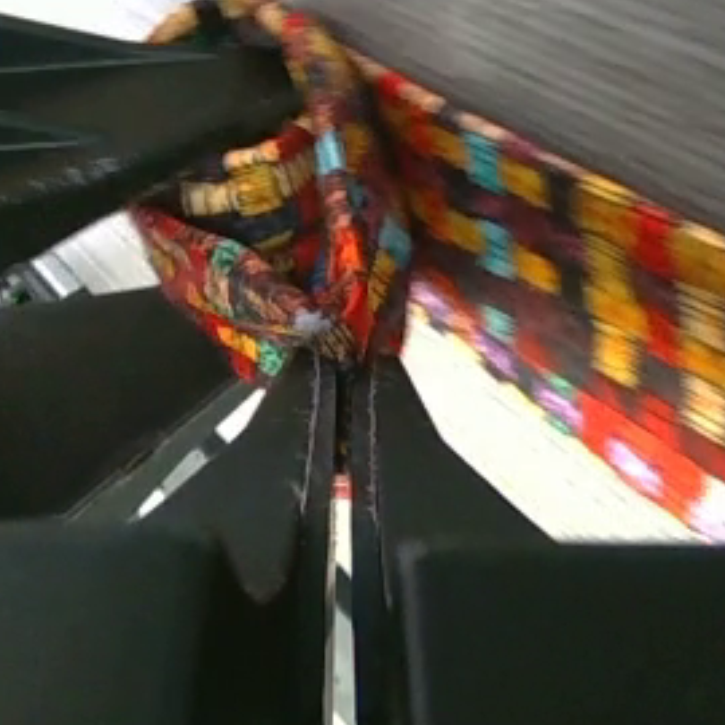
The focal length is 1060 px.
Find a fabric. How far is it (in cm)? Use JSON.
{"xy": [280, 240], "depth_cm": 14.9}
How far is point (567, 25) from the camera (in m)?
0.123
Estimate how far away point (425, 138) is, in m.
0.150
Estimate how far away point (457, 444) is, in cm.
20.8
